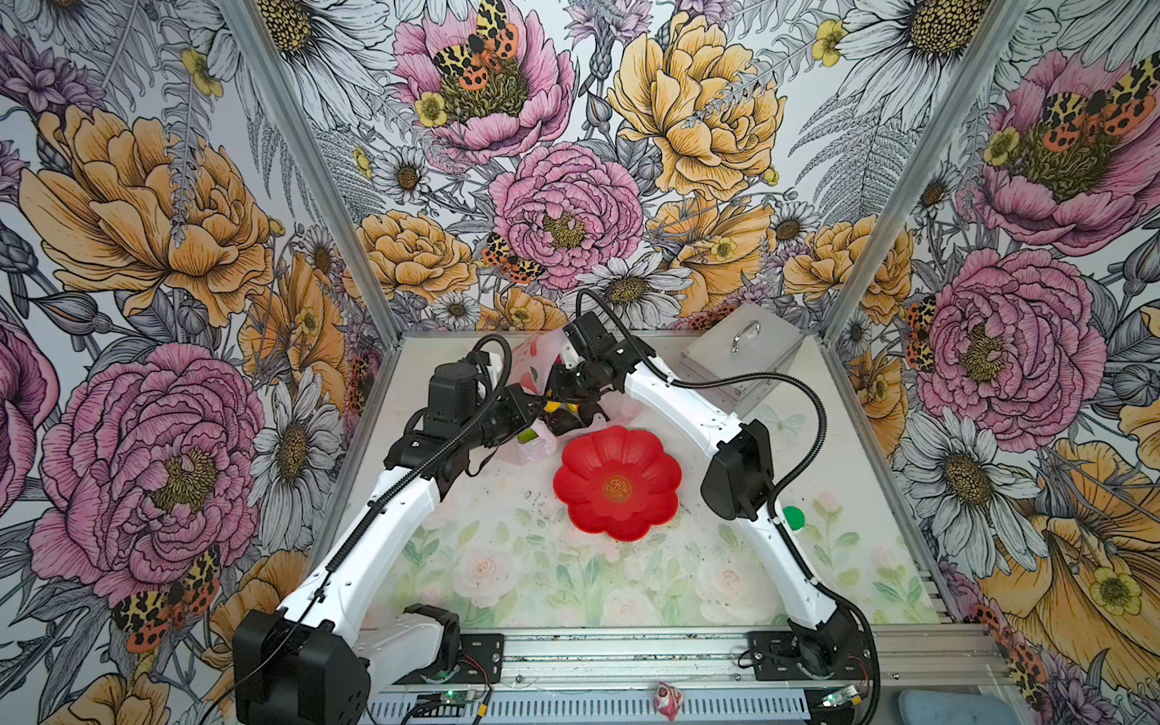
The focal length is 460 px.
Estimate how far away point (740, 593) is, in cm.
82.4
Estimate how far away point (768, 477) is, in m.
0.66
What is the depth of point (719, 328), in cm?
104.3
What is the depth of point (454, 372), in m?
0.61
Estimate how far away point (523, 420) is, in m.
0.68
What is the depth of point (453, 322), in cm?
126.7
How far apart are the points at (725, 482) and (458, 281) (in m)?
0.84
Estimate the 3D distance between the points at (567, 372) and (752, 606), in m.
0.54
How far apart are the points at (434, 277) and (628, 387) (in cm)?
68.8
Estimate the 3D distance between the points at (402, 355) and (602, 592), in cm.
78.4
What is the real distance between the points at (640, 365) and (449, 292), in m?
0.70
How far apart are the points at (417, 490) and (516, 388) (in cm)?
22.6
